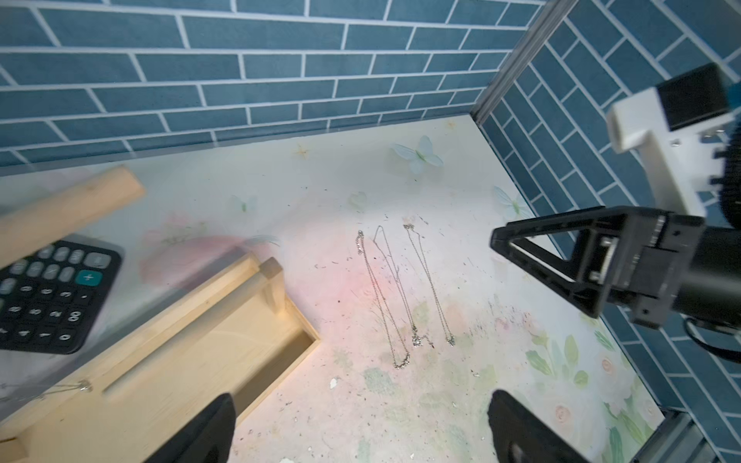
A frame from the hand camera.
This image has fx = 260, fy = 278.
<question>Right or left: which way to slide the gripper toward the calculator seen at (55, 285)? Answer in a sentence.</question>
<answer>The lateral correction needed for the calculator seen at (55, 285) is to the left.</answer>
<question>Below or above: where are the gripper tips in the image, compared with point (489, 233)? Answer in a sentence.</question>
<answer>In the image, the gripper tips are below point (489, 233).</answer>
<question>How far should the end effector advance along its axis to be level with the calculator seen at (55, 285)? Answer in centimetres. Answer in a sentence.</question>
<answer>Projected onto the approach axis, the distance from the fingertips to the calculator seen at (55, 285) comes to 18.5 centimetres.</answer>
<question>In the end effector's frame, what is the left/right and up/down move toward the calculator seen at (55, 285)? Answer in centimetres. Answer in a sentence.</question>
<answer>The sideways and vertical offset from the gripper's axis to the calculator seen at (55, 285) is 35.0 centimetres left and 8.0 centimetres down.</answer>
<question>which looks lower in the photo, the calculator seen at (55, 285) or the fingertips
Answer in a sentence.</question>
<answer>In the photo, the fingertips appear lower than the calculator seen at (55, 285).</answer>
